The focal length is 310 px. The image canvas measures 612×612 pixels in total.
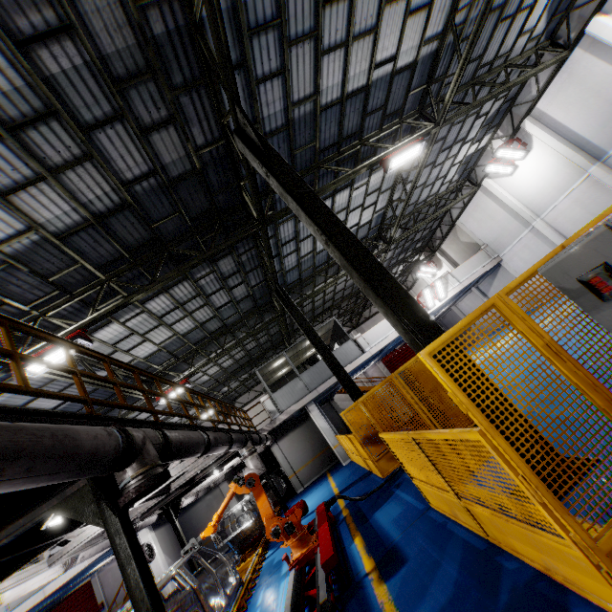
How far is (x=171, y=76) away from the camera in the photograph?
239 inches

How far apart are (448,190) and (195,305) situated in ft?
56.3

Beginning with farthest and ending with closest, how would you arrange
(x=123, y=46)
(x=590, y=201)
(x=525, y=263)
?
(x=525, y=263), (x=590, y=201), (x=123, y=46)

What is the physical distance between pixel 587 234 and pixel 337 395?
28.8 meters

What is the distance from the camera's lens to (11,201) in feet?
20.0

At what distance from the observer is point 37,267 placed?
7.48 metres

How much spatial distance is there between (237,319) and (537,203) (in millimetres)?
17973

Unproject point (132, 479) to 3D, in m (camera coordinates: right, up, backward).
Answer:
(-2.05, -2.05, -3.61)

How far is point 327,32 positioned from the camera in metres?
7.25

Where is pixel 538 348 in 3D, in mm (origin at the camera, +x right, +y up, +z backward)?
(2069, -378, -2719)

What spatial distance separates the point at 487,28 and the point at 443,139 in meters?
4.26

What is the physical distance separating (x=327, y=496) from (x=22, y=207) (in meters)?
13.5

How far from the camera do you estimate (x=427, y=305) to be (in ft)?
64.3

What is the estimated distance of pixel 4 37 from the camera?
442 cm

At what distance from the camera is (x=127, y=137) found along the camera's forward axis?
21.1ft

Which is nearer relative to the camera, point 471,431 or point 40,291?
point 471,431

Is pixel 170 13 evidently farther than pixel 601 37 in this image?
No

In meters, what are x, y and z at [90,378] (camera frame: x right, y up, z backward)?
(-3.39, -1.14, -4.82)

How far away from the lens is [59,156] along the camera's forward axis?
5992 mm

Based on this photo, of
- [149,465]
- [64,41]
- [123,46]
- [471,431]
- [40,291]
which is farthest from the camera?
[40,291]

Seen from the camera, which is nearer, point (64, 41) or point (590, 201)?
point (64, 41)

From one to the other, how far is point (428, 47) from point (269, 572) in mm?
16452

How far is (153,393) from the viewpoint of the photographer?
21.9 feet
